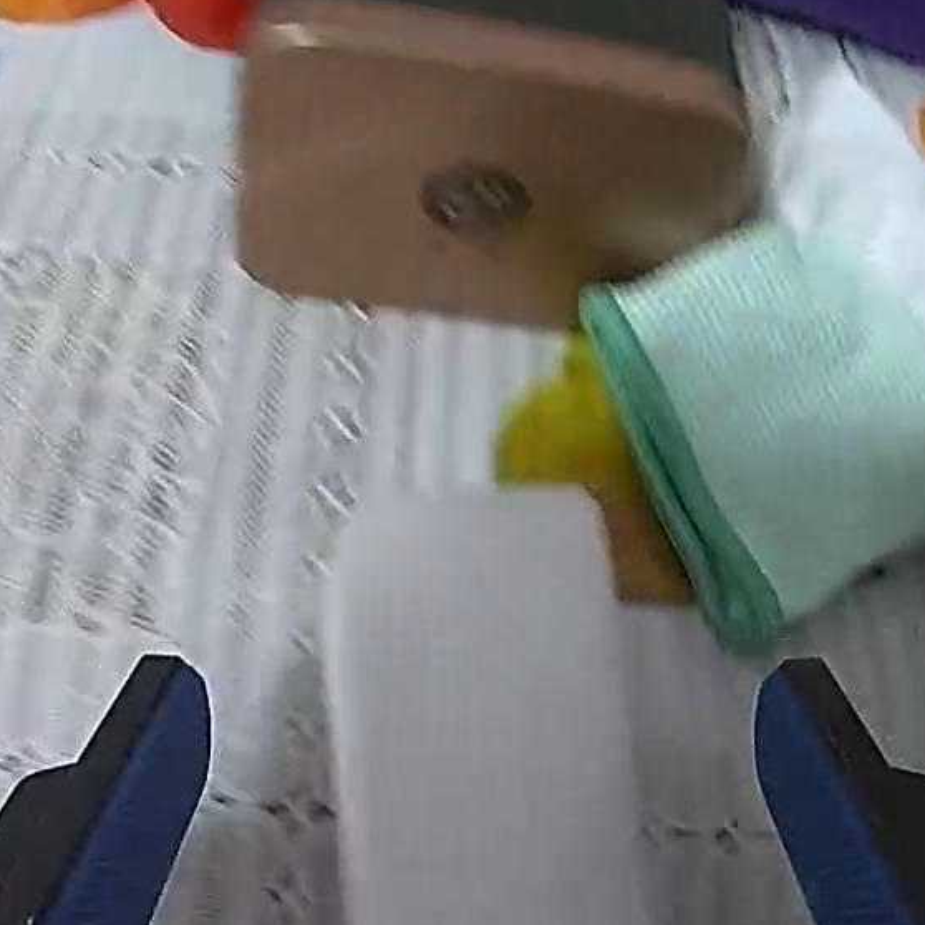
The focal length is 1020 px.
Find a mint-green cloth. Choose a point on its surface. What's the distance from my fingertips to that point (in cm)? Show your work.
Where the fingertips would meet: at (481, 679), depth ≈ 13.1 cm
Mint-green cloth: at (779, 395), depth ≈ 17.6 cm
Forward = object depth - fingertip depth = 17.6 - 13.1 = 4.5 cm
Right of the fingertips ≈ 5.3 cm
Down from the fingertips ≈ -3.8 cm
Total distance = √(forward² + right² + down²) = √(4.5² + 5.3² + (-3.8)²) = 7.9 cm
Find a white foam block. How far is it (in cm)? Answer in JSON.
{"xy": [484, 770], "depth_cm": 10.2}
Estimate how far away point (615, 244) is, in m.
0.17
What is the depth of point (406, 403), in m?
0.18
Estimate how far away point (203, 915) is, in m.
0.13
